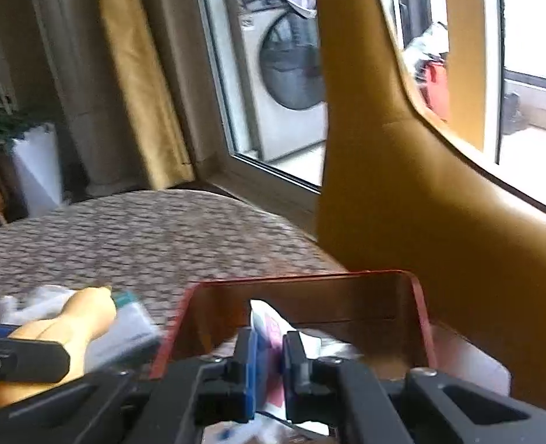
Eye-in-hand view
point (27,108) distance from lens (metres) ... 1.616
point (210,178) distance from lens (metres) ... 1.770
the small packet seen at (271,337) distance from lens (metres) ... 0.121
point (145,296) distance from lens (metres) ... 0.440
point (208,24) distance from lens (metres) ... 1.459
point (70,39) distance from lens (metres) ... 1.475
